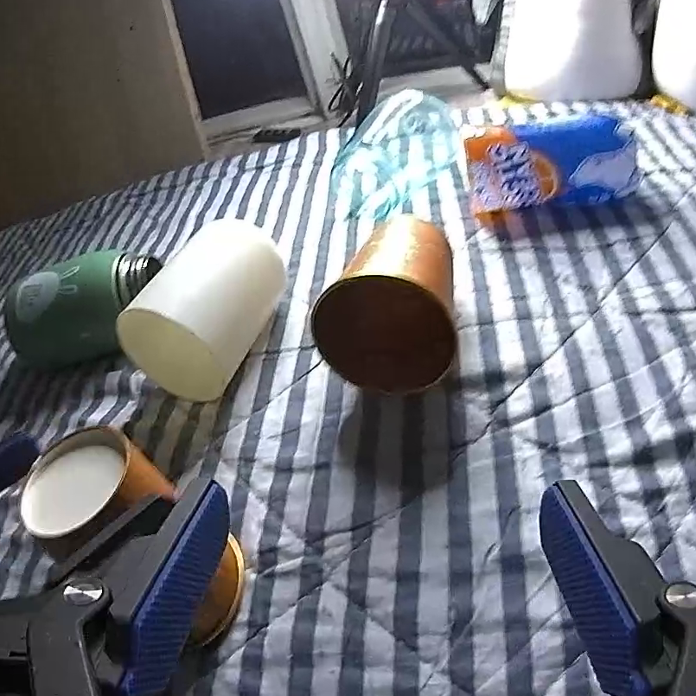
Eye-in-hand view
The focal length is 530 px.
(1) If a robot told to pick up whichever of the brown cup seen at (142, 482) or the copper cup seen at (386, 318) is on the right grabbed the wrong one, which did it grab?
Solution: the brown cup
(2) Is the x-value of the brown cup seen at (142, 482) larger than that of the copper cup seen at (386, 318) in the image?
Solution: no
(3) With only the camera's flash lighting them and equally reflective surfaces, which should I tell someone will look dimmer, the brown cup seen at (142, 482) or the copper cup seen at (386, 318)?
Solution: the copper cup
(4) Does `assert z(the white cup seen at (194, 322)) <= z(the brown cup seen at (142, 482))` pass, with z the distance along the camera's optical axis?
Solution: no
